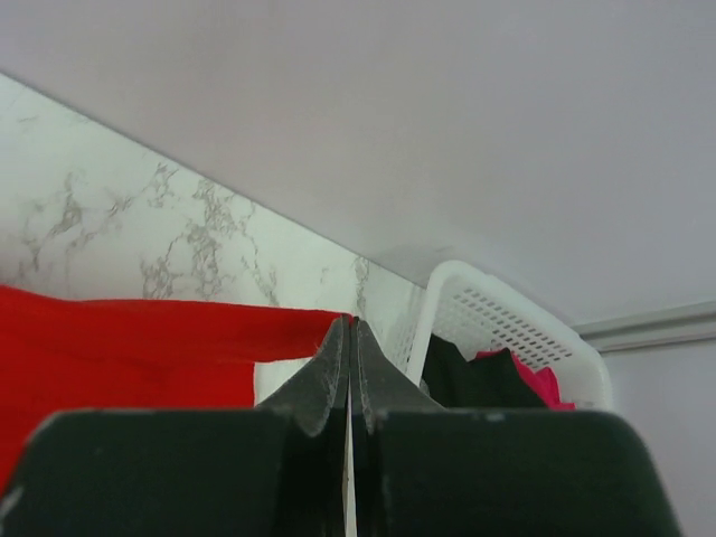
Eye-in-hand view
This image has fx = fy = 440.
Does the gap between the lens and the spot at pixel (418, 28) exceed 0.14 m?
yes

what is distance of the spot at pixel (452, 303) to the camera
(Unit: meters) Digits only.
0.423

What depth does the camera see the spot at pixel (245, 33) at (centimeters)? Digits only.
25.7

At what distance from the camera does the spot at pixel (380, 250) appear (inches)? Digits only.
17.6

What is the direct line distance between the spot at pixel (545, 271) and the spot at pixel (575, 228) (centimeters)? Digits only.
7.4

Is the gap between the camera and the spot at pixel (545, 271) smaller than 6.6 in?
no

